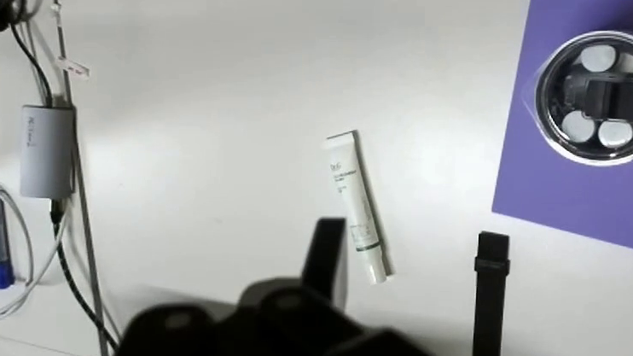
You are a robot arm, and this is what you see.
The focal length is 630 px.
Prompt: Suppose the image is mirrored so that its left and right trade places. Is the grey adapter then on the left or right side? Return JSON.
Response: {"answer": "right"}

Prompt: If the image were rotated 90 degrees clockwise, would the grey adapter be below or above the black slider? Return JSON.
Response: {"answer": "above"}

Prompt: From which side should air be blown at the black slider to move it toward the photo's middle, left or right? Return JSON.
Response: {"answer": "right"}

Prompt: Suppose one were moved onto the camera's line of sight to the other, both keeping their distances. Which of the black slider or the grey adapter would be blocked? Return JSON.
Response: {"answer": "the grey adapter"}

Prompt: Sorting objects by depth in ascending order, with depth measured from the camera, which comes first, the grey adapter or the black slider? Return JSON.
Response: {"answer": "the black slider"}

